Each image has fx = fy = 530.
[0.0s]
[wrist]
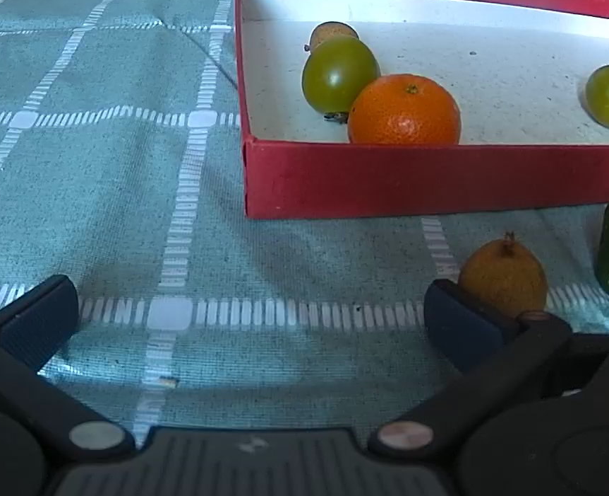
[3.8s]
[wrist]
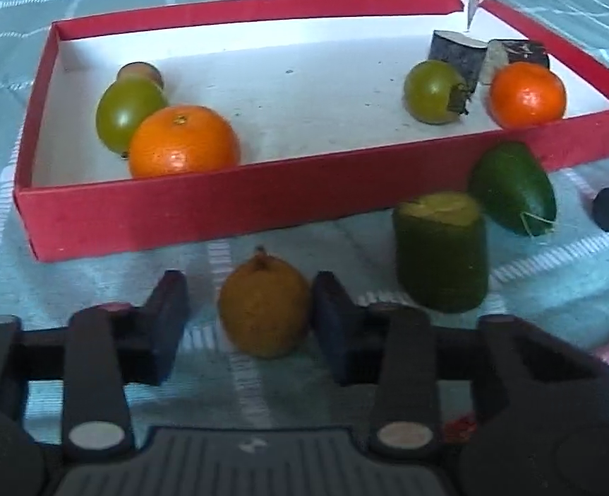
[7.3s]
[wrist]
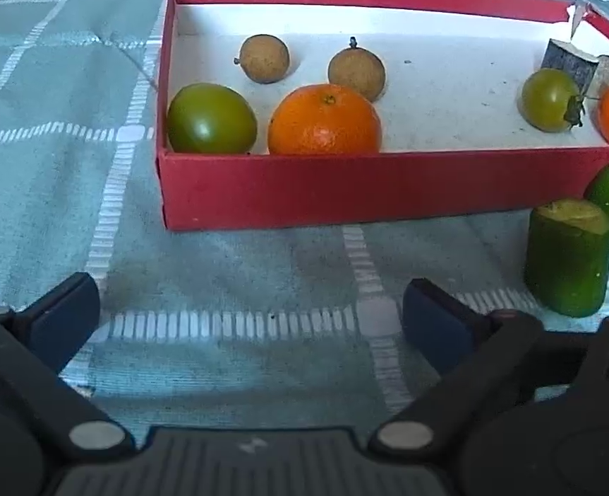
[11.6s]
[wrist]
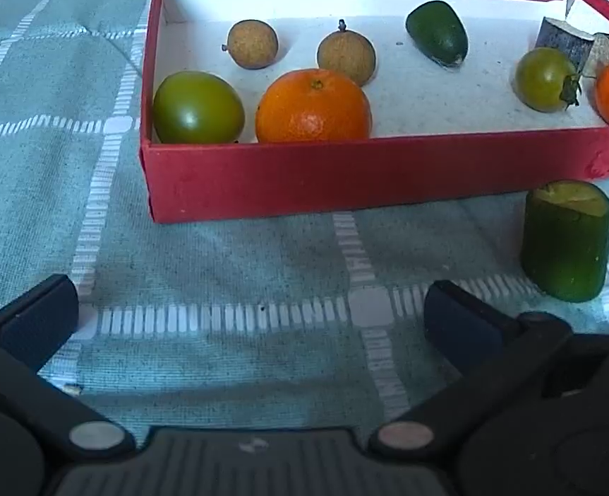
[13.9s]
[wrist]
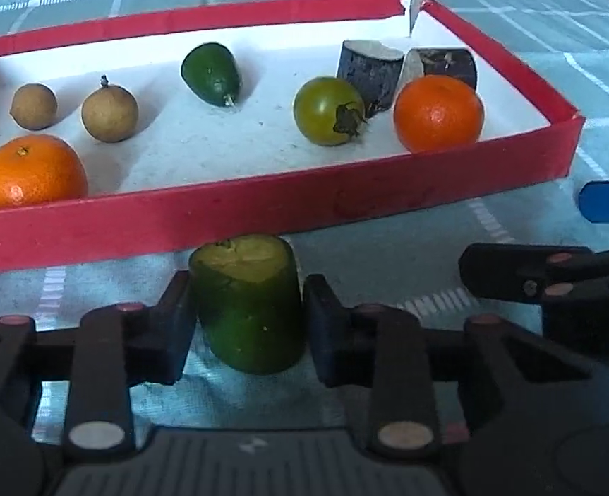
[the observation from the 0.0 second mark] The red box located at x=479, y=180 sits 18.1 cm from the camera.
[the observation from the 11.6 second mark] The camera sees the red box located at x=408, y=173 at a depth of 18.2 cm.
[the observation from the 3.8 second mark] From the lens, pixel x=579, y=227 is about 21.4 cm away.
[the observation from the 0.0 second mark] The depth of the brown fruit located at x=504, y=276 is 14.6 cm.
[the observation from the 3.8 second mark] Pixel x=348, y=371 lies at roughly 10.6 cm from the camera.
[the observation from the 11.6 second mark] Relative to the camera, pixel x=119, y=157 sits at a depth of 20.6 cm.
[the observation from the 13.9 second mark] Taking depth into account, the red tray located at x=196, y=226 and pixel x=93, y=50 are 18.9 cm apart.
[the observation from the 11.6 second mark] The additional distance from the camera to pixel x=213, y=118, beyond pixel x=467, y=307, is 6.2 cm.
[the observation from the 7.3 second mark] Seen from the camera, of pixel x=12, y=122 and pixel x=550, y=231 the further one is pixel x=12, y=122.
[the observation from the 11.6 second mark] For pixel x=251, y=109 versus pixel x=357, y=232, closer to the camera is pixel x=357, y=232.
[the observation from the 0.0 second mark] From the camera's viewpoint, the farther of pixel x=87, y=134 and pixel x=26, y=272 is pixel x=87, y=134.
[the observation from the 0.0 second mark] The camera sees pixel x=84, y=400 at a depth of 13.1 cm.
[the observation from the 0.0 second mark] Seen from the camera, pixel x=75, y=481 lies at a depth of 5.4 cm.
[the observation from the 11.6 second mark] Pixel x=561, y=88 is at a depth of 23.6 cm.
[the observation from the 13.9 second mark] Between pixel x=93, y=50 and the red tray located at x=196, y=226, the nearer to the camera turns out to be the red tray located at x=196, y=226.
